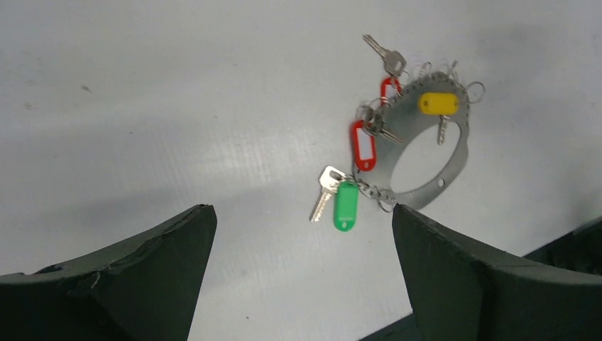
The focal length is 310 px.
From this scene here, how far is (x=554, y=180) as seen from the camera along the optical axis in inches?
16.25

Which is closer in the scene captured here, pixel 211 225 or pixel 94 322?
pixel 94 322

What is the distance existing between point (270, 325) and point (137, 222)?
0.141m

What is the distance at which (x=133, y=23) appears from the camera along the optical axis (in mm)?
221

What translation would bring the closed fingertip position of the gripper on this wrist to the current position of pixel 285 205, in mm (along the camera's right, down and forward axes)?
(-16, 10, 120)

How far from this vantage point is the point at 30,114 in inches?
7.92

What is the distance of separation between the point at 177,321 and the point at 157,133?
0.529ft

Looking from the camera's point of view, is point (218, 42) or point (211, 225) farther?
point (218, 42)

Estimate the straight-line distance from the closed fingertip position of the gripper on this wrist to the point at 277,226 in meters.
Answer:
0.123

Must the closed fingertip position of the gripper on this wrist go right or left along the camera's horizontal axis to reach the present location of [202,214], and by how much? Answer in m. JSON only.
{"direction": "left", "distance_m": 0.043}

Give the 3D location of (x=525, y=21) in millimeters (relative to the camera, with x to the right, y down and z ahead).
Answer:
(280, -193, 386)

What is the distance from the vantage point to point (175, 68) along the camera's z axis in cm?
23.3

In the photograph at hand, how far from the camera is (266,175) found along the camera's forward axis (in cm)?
26.2

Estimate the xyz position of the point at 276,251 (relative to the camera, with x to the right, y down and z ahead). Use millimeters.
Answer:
(-25, 68, 267)

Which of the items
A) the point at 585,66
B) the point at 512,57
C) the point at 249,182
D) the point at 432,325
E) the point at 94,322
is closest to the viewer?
the point at 94,322

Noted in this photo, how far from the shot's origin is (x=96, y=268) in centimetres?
7.3

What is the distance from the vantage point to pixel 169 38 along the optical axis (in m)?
0.231

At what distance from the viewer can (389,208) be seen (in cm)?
31.1

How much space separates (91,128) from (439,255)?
23.3cm

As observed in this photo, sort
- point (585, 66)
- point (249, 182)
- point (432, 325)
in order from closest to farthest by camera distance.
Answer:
1. point (432, 325)
2. point (249, 182)
3. point (585, 66)

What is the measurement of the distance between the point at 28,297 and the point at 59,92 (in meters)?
0.211

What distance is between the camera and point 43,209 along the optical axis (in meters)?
0.205

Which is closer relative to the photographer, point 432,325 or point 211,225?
point 432,325

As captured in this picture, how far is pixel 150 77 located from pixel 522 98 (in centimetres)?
42.1

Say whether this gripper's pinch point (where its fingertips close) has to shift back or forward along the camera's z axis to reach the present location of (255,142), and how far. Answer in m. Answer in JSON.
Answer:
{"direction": "forward", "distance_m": 0.108}

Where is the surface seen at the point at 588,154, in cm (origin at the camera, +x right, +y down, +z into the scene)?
(41.2, -2.8, 44.1)

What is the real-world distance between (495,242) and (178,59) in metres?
0.397
